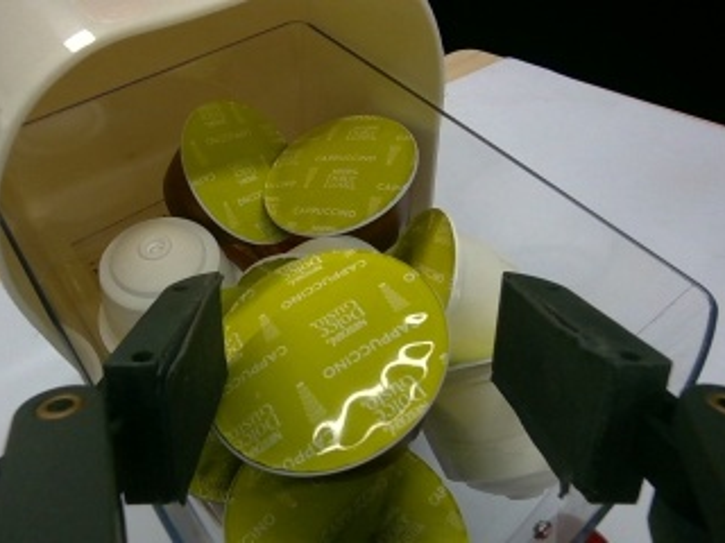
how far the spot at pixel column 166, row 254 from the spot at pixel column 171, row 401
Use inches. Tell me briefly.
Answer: That's roughly 3.4 inches.
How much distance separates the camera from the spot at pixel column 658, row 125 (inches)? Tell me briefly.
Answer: About 17.5 inches.
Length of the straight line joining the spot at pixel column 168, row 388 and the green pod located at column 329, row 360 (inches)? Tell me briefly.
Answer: Somewhere around 1.2 inches.
